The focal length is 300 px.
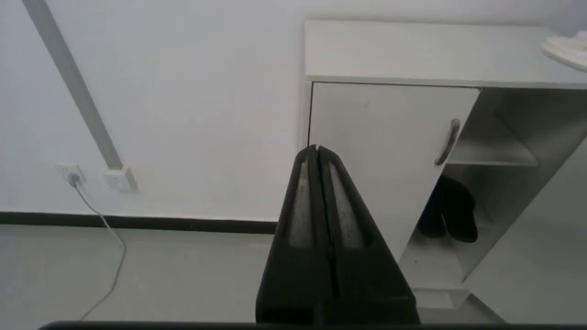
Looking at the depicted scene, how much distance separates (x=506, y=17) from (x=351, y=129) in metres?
0.436

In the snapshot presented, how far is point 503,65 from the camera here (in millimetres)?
431

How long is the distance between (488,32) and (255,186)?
646 mm

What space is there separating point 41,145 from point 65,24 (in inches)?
14.27

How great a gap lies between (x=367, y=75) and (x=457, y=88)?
0.122 metres

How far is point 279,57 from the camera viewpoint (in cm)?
62.4

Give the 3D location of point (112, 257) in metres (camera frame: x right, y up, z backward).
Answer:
(-0.561, -0.276, -0.931)

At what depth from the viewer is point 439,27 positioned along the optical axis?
0.575 meters

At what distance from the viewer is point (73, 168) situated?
2.735ft

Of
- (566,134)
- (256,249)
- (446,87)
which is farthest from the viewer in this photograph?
(256,249)

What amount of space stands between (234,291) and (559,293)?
76.8 centimetres

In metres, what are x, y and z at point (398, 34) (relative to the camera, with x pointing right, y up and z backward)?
(0.184, 0.234, -0.525)

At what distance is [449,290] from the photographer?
0.848 metres

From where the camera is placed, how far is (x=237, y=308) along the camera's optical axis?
0.842 metres

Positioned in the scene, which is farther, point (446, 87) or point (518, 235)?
point (518, 235)

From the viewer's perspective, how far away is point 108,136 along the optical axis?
0.761 meters

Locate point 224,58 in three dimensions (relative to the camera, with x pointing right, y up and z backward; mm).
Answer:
(-143, 230, -629)

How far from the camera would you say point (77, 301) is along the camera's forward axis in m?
0.839

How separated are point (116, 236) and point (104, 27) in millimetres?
664

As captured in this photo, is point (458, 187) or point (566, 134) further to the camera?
point (458, 187)

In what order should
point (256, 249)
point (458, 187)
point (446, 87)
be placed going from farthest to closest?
point (256, 249) > point (458, 187) > point (446, 87)

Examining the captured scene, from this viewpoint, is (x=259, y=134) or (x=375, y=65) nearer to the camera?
(x=375, y=65)

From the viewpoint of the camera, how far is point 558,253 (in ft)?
1.893
